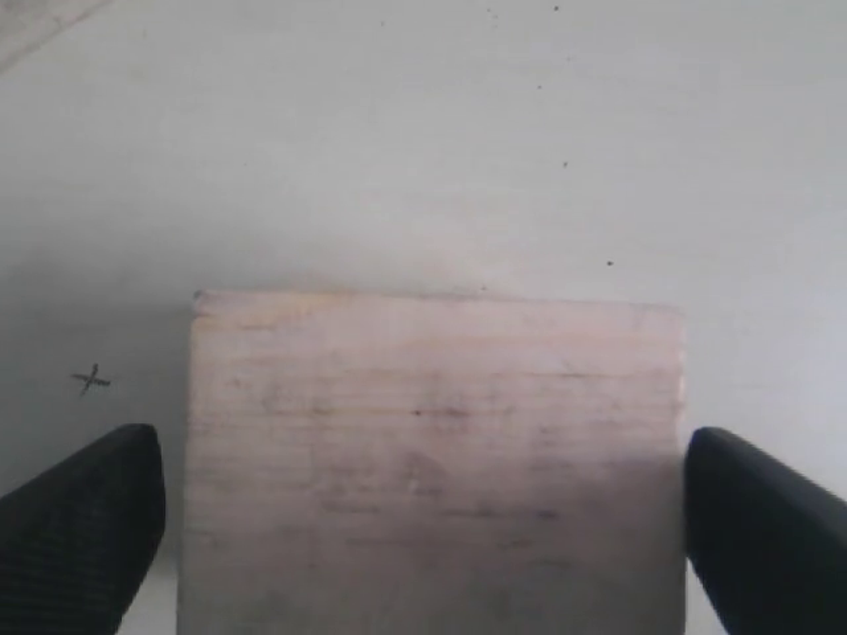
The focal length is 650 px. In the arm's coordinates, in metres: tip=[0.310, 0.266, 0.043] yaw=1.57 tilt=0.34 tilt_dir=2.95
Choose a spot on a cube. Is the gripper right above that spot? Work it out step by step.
Cube: at (437, 451)
Spot straight below the gripper: (429, 475)
Offset right in the image ≈ 0.000 m
Offset up in the image ≈ 0.009 m
Image right, in the arm's axes = (cos(yaw), sin(yaw)) = (cos(1.57), sin(1.57)) = (0.001, 1.000)
Image up, in the arm's axes = (-sin(yaw), cos(yaw)) = (-1.000, 0.001)
Move = offset right × image right + offset up × image up = 0.000 × (0.001, 1.000) + 0.009 × (-1.000, 0.001) = (-0.009, 0.000) m
Goal = tip + move = (0.310, 0.266) + (-0.009, 0.000) = (0.301, 0.266) m
Length of the move = √((-0.009)² + 0.000²) = 0.009 m
Lined up (within 0.02 m)? 0.009 < 0.02, so yes
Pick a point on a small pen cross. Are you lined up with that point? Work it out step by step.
Small pen cross: at (91, 381)
Spot straight below the gripper: (429, 475)
Offset right in the image ≈ -0.085 m
Offset up in the image ≈ 0.007 m
Image right, in the arm's axes = (cos(yaw), sin(yaw)) = (cos(1.57), sin(1.57)) = (0.001, 1.000)
Image up, in the arm's axes = (-sin(yaw), cos(yaw)) = (-1.000, 0.001)
Move = offset right × image right + offset up × image up = -0.085 × (0.001, 1.000) + 0.007 × (-1.000, 0.001) = (-0.007, -0.085) m
Goal = tip + move = (0.310, 0.266) + (-0.007, -0.085) = (0.303, 0.181) m
Length of the move = √((-0.007)² + (-0.085)²) = 0.085 m
Lined up (within 0.02 m)? 0.085 ≥ 0.02, so no
